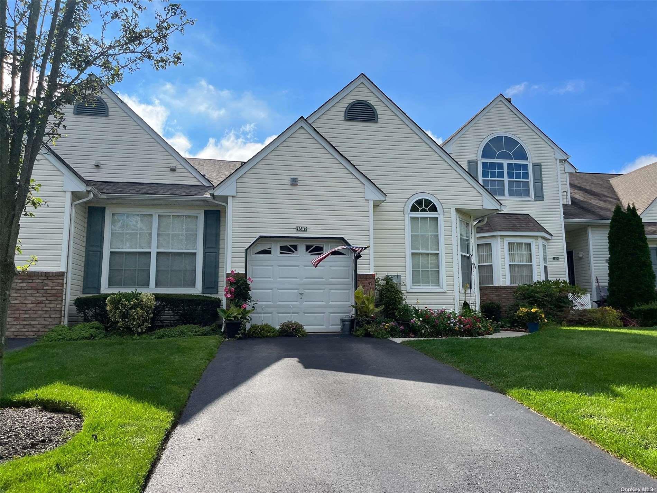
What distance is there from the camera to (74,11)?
16.0 ft

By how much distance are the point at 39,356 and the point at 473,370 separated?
24.2 ft

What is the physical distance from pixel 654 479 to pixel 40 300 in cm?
1195

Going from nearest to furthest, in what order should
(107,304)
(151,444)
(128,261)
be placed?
(151,444)
(107,304)
(128,261)

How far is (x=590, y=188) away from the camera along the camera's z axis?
22.0 meters

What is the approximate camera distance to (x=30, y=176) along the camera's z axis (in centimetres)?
473

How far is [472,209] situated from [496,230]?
276 cm

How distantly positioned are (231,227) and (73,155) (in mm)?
5628

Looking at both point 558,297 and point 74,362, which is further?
point 558,297

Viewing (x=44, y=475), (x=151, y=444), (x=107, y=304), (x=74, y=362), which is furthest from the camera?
(x=107, y=304)

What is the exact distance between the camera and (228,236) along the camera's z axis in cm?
1183

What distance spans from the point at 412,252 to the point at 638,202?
12.3 m

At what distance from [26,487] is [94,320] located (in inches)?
343

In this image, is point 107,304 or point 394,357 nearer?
point 394,357

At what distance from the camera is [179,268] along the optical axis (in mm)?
12750

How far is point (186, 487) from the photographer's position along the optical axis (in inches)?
144

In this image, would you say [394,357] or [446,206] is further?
[446,206]

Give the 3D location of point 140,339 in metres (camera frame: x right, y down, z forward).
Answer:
(-4.12, 2.03, 10.29)

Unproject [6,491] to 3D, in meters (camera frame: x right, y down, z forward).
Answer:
(-2.28, 1.73, 3.32)

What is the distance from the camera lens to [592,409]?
5.25m

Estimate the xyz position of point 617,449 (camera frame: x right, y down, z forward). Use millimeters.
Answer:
(2668, 1872, 4324)

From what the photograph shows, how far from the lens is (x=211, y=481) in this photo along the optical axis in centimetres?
377

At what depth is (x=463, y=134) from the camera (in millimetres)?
18031
